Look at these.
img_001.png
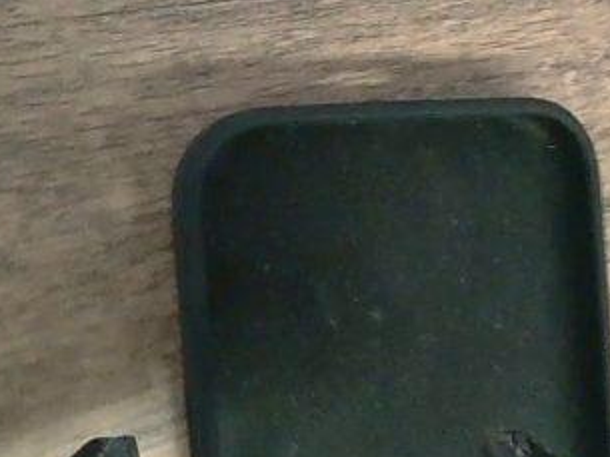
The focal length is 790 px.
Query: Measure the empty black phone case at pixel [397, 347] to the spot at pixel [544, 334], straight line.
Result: The 3D distance between the empty black phone case at pixel [397, 347] and the spot at pixel [544, 334] comes to 3.0 centimetres.
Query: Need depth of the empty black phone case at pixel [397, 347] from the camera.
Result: The camera is separated from the empty black phone case at pixel [397, 347] by 13.7 centimetres.
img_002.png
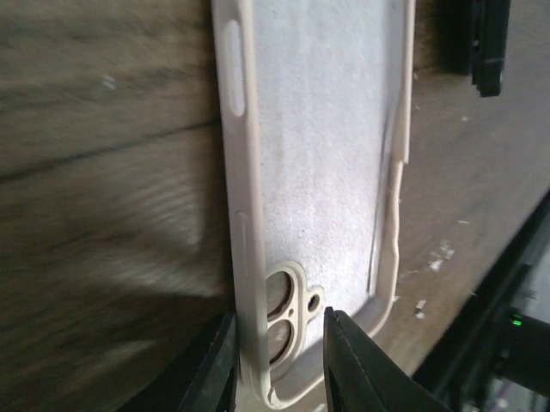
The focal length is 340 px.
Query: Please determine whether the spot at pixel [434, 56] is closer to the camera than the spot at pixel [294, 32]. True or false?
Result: false
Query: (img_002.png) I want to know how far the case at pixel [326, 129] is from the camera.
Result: The camera is separated from the case at pixel [326, 129] by 10.8 centimetres.
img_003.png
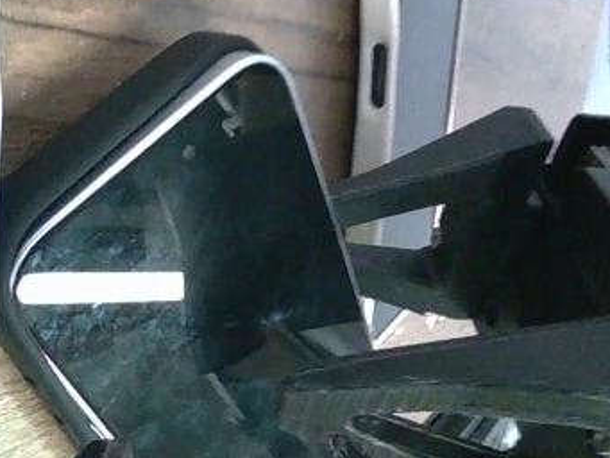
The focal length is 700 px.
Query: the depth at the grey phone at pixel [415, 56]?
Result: The z-distance from the camera to the grey phone at pixel [415, 56] is 23.9 centimetres.
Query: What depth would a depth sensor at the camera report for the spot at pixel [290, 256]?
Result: From the lens, the spot at pixel [290, 256] is about 16.2 centimetres away.
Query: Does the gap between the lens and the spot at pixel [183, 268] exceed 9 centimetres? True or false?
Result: true
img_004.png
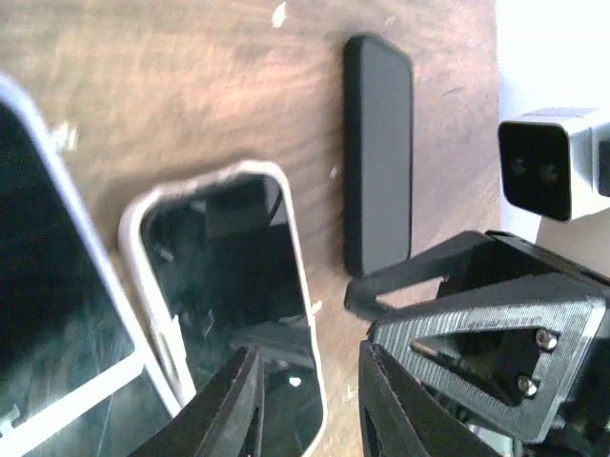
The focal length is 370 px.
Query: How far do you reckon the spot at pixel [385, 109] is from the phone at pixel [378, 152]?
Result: The straight-line distance between the spot at pixel [385, 109] and the phone at pixel [378, 152] is 2.9 centimetres.
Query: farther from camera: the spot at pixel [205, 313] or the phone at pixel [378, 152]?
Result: Measured from the camera, the farther of the spot at pixel [205, 313] and the phone at pixel [378, 152] is the phone at pixel [378, 152].
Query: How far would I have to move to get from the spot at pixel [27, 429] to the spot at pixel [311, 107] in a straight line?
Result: The spot at pixel [27, 429] and the spot at pixel [311, 107] sit about 17.3 centimetres from each other.
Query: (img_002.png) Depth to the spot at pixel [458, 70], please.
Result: The spot at pixel [458, 70] is at a depth of 17.3 centimetres.
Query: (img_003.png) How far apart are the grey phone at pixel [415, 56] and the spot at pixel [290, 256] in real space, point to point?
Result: The segment joining the grey phone at pixel [415, 56] and the spot at pixel [290, 256] has a length of 10.8 centimetres.
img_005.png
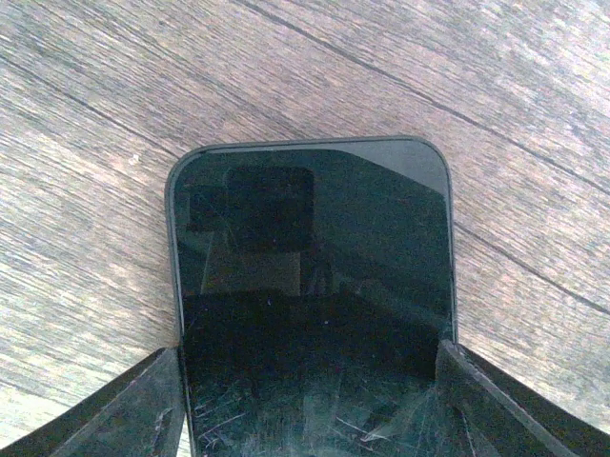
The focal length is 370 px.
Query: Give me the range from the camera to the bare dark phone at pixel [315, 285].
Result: From the lens, the bare dark phone at pixel [315, 285] is about 9.1 centimetres away.
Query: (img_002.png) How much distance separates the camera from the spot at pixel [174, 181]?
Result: The spot at pixel [174, 181] lies at roughly 7.9 centimetres from the camera.
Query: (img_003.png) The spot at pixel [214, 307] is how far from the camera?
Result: The estimated depth of the spot at pixel [214, 307] from the camera is 14.8 centimetres.
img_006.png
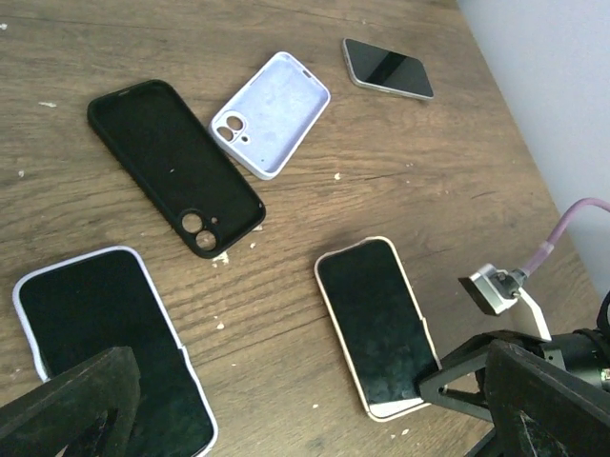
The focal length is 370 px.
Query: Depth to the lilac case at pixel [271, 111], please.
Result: The lilac case at pixel [271, 111] appears at a camera distance of 37.8 centimetres.
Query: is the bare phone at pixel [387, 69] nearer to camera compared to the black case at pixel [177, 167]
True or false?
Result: false
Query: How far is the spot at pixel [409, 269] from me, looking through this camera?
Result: Seen from the camera, the spot at pixel [409, 269] lies at a depth of 41.1 centimetres.
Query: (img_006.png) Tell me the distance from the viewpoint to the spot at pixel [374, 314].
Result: In camera coordinates, the spot at pixel [374, 314] has a depth of 33.4 centimetres.
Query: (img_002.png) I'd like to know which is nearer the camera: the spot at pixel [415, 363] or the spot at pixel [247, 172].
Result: Between the spot at pixel [247, 172] and the spot at pixel [415, 363], the nearer to the camera turns out to be the spot at pixel [247, 172].
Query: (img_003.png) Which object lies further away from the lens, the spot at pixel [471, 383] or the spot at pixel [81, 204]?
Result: Of the spot at pixel [471, 383] and the spot at pixel [81, 204], the more distant from the viewpoint is the spot at pixel [471, 383].
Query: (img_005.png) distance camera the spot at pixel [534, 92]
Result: The picture puts the spot at pixel [534, 92] at a depth of 10.5 centimetres.
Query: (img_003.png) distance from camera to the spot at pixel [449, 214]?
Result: The picture puts the spot at pixel [449, 214] at a depth of 20.4 centimetres.
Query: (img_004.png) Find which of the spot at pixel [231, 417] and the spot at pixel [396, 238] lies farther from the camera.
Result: As for the spot at pixel [231, 417] and the spot at pixel [396, 238], the farther away is the spot at pixel [396, 238].
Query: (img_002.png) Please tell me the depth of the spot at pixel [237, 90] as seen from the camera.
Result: The z-distance from the camera to the spot at pixel [237, 90] is 8.0 centimetres.
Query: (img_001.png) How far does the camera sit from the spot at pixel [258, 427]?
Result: From the lens, the spot at pixel [258, 427] is about 12.9 centimetres away.
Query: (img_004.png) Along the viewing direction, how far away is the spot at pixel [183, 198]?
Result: Seen from the camera, the spot at pixel [183, 198] lies at a depth of 13.0 centimetres.
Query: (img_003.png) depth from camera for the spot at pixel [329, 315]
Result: The distance from the camera to the spot at pixel [329, 315] is 18.2 centimetres.
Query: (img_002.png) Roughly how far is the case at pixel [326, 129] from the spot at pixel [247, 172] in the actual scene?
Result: distance from the case at pixel [326, 129] to the spot at pixel [247, 172] is roughly 3.9 centimetres
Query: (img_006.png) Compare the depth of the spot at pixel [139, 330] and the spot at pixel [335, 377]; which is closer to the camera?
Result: Of the two, the spot at pixel [139, 330] and the spot at pixel [335, 377], the one nearest the camera is the spot at pixel [139, 330].
